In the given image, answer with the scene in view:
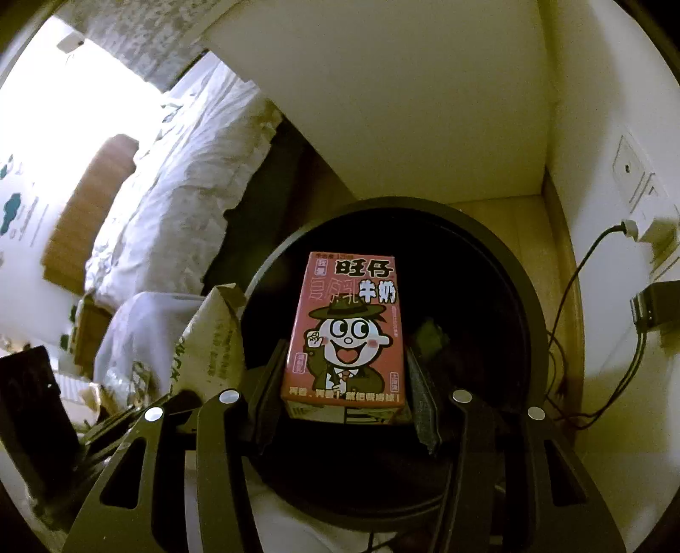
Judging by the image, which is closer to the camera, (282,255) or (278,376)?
(278,376)

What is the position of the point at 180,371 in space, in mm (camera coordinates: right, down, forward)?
(-102, 55, 137)

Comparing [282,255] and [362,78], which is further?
[362,78]

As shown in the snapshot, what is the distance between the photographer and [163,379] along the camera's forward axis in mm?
193

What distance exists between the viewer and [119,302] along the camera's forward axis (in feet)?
2.126

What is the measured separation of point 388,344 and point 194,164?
0.759 m

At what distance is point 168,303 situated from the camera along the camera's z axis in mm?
278

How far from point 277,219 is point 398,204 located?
675mm

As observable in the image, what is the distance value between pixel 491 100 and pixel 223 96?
113.6 cm

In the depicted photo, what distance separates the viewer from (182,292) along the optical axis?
524 mm

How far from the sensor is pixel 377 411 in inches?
3.74

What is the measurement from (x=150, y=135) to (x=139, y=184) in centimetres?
69.5

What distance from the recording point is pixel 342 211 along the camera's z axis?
244mm

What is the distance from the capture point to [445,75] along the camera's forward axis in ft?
1.137

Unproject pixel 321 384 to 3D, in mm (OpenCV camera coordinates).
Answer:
(-8, 39, 97)

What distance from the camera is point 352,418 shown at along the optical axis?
0.330 ft

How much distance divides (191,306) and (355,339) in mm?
270

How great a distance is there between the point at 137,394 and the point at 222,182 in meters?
0.594

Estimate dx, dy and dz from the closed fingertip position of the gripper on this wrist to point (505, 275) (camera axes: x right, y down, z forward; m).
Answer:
(0.110, -0.042, 0.025)

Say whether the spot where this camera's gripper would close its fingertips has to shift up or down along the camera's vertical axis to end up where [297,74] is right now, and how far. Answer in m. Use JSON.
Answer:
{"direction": "up", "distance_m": 0.439}

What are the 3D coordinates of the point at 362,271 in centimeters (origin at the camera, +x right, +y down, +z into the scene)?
(1.1, -0.6, 14.0)

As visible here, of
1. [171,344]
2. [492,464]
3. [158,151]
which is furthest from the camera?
[158,151]

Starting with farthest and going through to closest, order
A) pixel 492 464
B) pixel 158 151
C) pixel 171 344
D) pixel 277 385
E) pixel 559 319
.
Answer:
pixel 158 151, pixel 559 319, pixel 171 344, pixel 277 385, pixel 492 464

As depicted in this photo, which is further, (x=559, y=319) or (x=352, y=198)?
(x=352, y=198)

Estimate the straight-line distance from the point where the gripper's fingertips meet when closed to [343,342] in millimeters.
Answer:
21

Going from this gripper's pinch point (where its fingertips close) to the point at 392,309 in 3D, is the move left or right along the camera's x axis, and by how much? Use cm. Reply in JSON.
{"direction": "right", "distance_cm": 2.3}

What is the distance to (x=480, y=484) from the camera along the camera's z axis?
0.138 feet
